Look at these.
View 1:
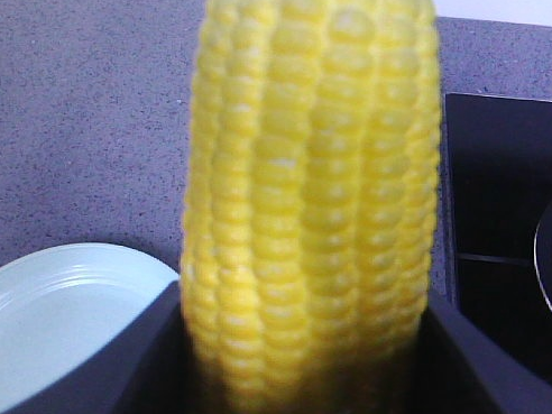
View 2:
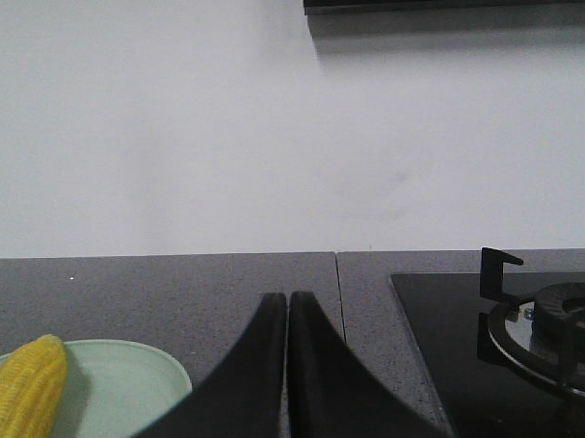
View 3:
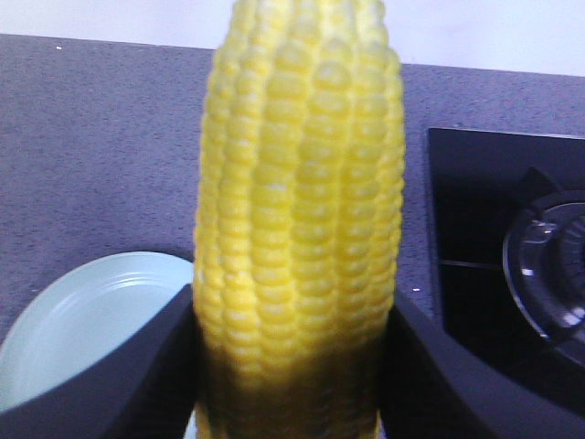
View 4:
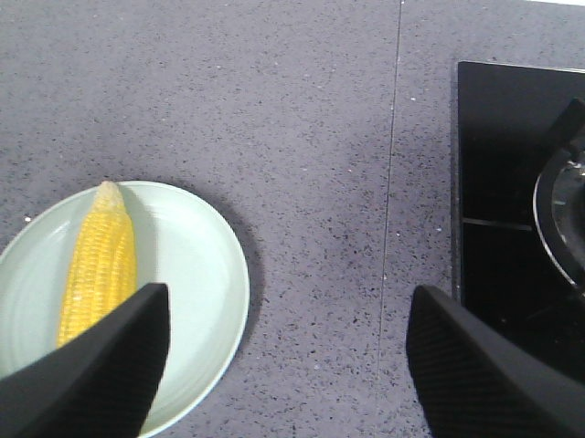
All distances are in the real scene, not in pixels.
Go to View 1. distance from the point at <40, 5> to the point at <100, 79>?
0.127 m
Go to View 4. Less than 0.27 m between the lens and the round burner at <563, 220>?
No
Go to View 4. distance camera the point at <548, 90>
0.438 m
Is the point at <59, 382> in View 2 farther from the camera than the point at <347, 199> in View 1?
Yes
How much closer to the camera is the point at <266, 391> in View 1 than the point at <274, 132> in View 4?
0.333 m
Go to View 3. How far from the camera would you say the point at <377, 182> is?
0.091 m
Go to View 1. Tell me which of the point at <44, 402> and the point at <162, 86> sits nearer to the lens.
The point at <44, 402>
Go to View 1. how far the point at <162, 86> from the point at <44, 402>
0.467 m
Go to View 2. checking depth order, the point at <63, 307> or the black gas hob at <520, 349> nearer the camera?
The black gas hob at <520, 349>
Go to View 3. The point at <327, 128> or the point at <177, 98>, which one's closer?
The point at <327, 128>
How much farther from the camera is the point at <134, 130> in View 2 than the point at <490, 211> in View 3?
0.194 m
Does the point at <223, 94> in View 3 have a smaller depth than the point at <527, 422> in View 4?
No
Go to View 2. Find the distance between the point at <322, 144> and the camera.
0.624 m
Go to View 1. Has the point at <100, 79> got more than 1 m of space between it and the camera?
No
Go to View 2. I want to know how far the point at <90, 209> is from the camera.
0.672 m
